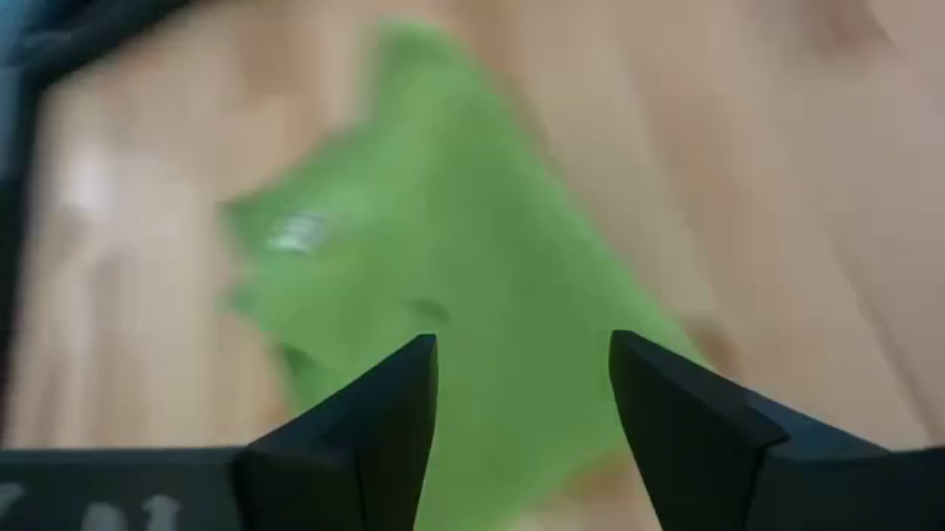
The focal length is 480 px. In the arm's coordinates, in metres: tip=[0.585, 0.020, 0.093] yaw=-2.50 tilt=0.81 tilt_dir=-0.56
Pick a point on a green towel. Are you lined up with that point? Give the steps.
Green towel: at (418, 235)
Spot straight below the gripper: (580, 398)
Offset right in the picture ≈ -0.067 m
Offset up in the picture ≈ 0.075 m
Picture right, in the arm's axes = (cos(yaw), sin(yaw)) = (cos(-2.50), sin(-2.50)) = (-0.801, -0.598)
Picture up, in the arm's axes = (-sin(yaw), cos(yaw)) = (0.598, -0.801)
Move = offset right × picture right + offset up × picture up = -0.067 × (-0.801, -0.598) + 0.075 × (0.598, -0.801) = (0.099, -0.020) m
Target = tip + move = (0.585, 0.020) + (0.099, -0.020) = (0.684, 0.000) m
Distance to move = √(0.099² + (-0.020)²) = 0.101 m
Lined up (within 0.02 m)? 0.101 ≥ 0.02, so no
